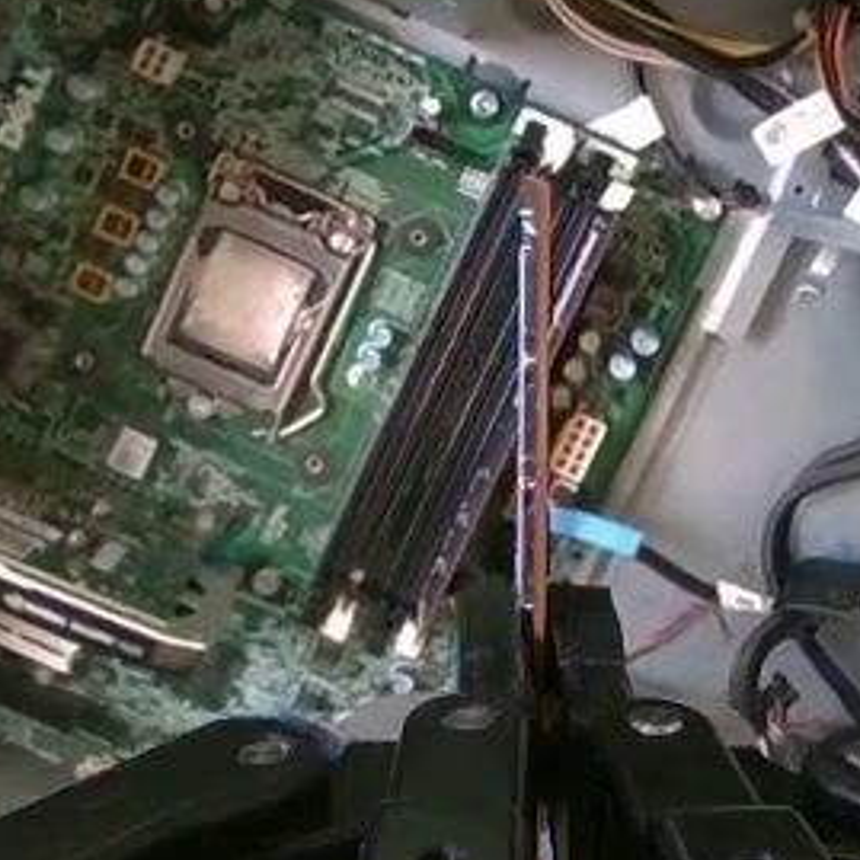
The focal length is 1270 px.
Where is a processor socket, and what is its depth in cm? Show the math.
Position in the image: (273, 266)
Edges: (224, 399), (306, 190)
Apparent size = √((306 - 224)² + (399 - 190)²) = 225 px
Real size ≈ 6.6 cm
Depth = focal length · real size / apparent size = 1270 · 6.6 / 225 = 37.3 cm
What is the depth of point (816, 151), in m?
0.377
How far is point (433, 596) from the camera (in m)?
0.364
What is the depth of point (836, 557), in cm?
39.9
